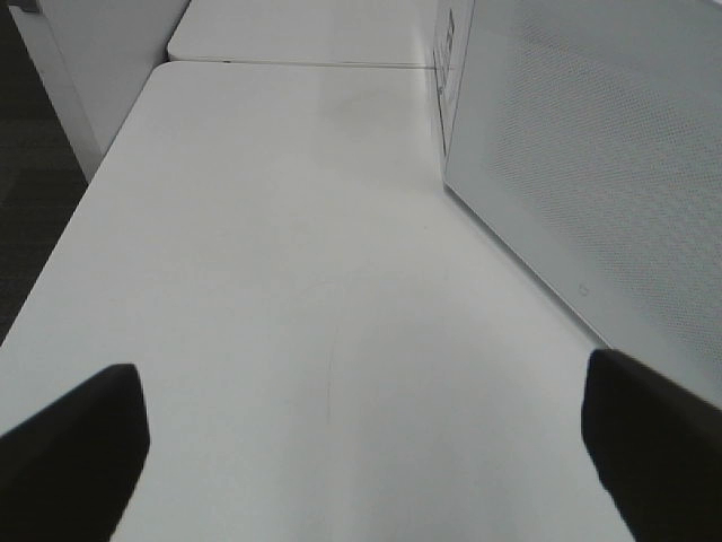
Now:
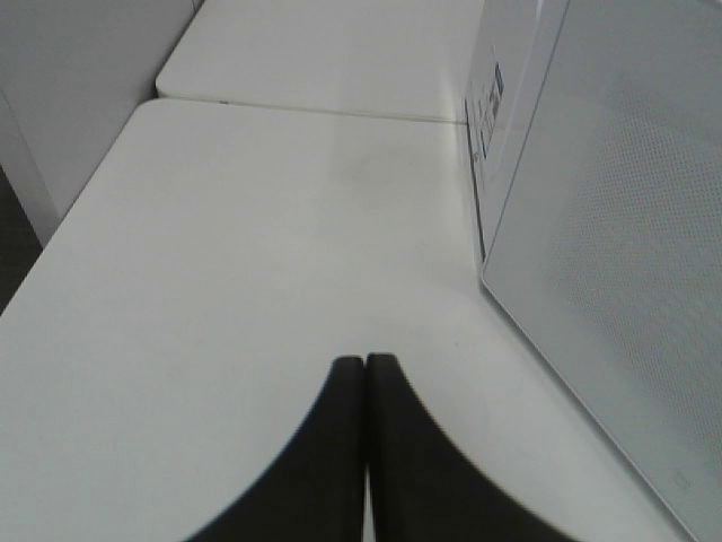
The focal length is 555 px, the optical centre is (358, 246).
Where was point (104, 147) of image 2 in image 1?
[131, 100]
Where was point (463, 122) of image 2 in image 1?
[431, 67]
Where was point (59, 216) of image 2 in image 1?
[101, 152]
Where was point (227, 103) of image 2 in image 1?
[229, 62]
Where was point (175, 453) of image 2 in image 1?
[213, 307]
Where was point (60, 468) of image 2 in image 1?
[128, 320]
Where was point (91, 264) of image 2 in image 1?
[133, 187]
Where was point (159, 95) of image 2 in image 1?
[171, 59]
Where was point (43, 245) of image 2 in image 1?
[89, 178]
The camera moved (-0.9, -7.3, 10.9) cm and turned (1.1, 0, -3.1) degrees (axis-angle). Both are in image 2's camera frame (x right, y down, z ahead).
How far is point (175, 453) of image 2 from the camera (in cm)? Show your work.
Same point in image 1: (213, 307)
Lens distortion: small
With the camera's turn undone = (213, 307) rotated by (-1.1, 0, 3.1) degrees = (209, 310)
Disparity in y = 310 - 453 = -143 px
Pixels from centre = 310 - 246 = 64 px
Depth = (focal length · move down - pixels from centre · move ahead) / disparity = (555 · (-7.3) - 64 · 10.9) / (-143) = (-4051.5 - 697.6) / (-143) = -4749.1 / (-143) = 33.2 cm
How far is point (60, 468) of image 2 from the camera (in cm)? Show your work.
Same point in image 1: (128, 320)
Lens distortion: small
With the camera's turn undone = (128, 320) rotated by (-1.1, 0, 3.1) degrees = (123, 318)
Disparity in y = 318 - 468 = -150 px
Pixels from centre = 318 - 246 = 72 px
Depth = (focal length · move down - pixels from centre · move ahead) / disparity = (555 · (-7.3) - 72 · 10.9) / (-150) = (-4051.5 - 784.8) / (-150) = -4836.3 / (-150) = 32.2 cm
